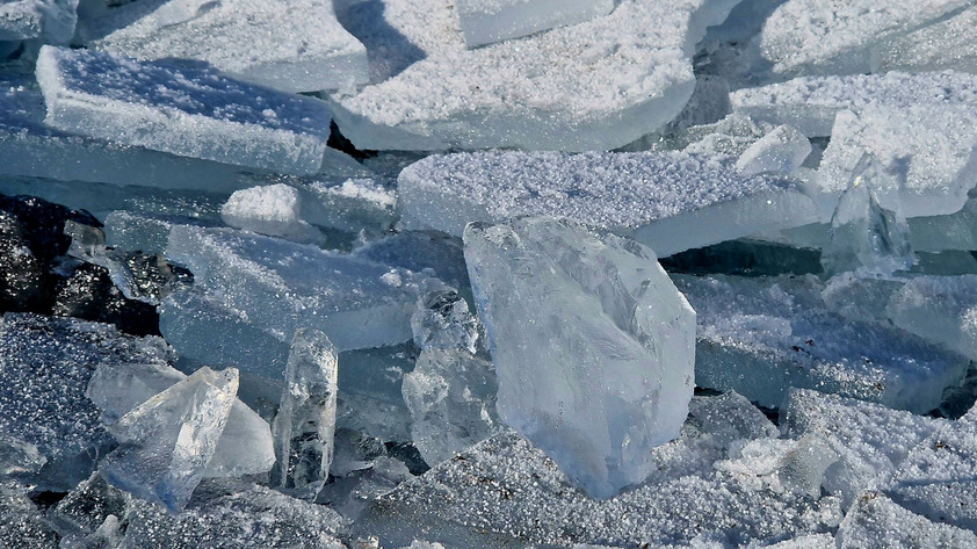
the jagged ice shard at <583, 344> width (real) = 0.8 feet
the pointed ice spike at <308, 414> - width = 0.2 feet
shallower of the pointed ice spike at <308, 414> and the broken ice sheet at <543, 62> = the pointed ice spike
